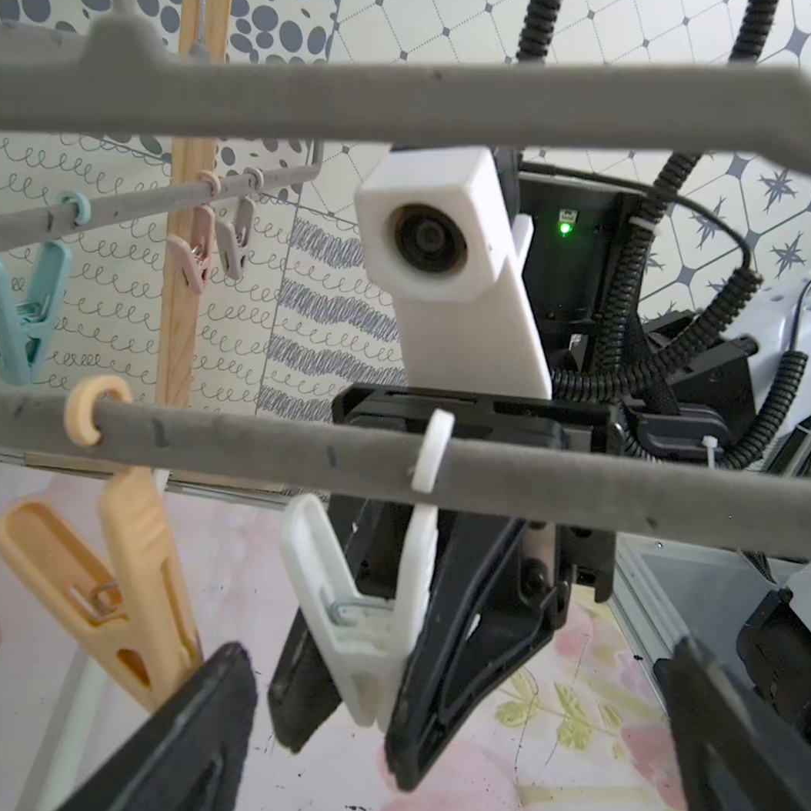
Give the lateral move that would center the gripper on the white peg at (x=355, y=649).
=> left by 22 mm
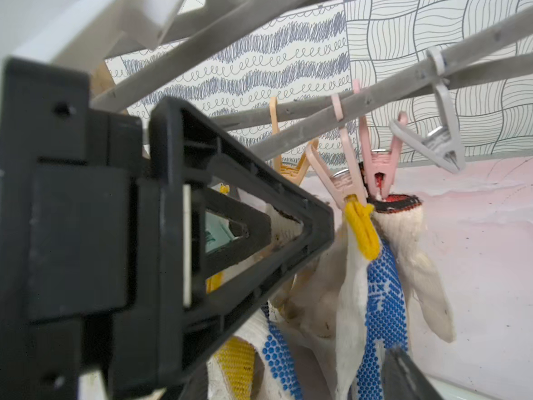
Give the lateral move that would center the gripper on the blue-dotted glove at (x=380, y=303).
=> right by 60 mm
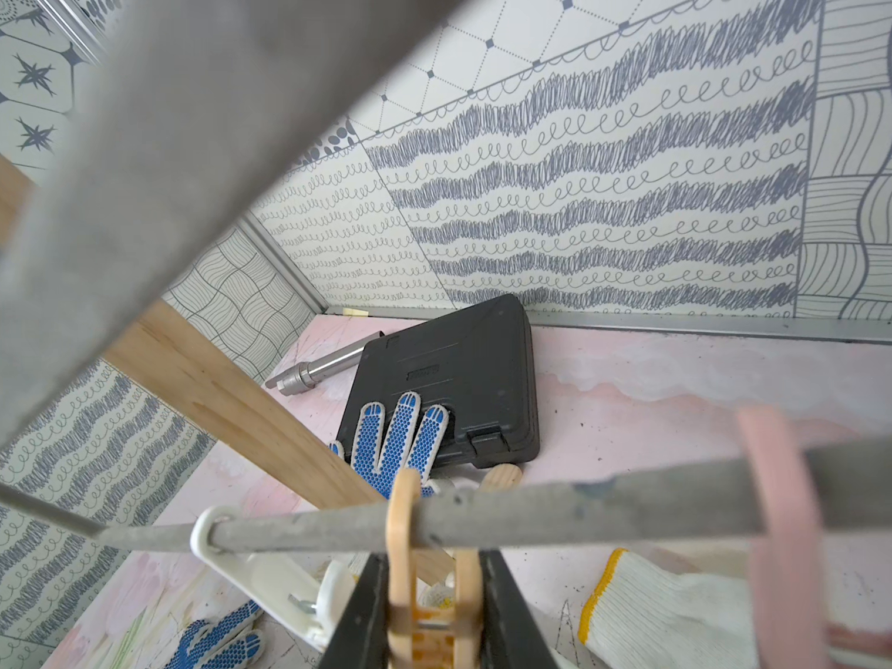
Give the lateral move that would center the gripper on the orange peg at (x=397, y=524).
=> left by 6 mm
